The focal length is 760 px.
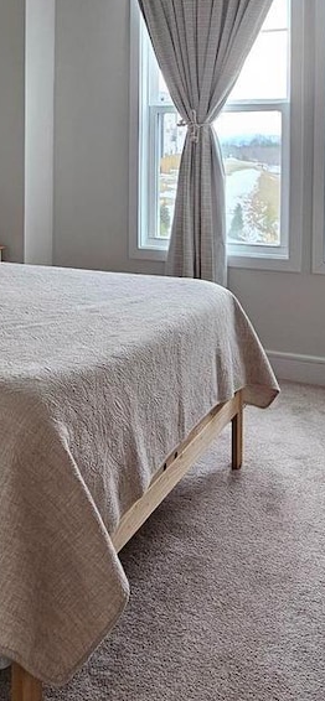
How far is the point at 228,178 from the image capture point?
413 cm

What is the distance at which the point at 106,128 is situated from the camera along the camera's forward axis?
14.1 feet

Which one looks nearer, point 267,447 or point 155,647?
point 155,647

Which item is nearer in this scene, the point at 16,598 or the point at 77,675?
the point at 16,598

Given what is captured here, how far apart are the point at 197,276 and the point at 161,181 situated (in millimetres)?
636

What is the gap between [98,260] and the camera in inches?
178

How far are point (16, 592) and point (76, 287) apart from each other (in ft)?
4.77

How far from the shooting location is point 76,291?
2805 millimetres

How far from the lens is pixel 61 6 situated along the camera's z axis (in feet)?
13.8

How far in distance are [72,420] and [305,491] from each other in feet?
4.80

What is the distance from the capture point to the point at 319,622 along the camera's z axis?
225cm

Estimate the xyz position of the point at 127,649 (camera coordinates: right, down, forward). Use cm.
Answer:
(-10, 70, 212)

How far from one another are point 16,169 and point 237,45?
1.43m

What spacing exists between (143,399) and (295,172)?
223 centimetres

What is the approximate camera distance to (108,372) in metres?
1.96

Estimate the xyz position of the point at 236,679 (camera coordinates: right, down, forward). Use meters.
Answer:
(0.16, 0.72, 2.03)

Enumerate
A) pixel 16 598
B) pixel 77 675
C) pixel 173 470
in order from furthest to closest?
pixel 173 470 > pixel 77 675 > pixel 16 598

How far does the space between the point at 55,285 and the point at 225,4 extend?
1916 mm

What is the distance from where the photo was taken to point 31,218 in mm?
4345

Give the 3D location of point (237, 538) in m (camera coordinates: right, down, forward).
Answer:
(0.23, 0.55, 2.65)

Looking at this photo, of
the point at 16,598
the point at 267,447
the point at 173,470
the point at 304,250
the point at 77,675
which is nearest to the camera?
the point at 16,598

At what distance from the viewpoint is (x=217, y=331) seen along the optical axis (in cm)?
273

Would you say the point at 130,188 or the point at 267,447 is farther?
the point at 130,188
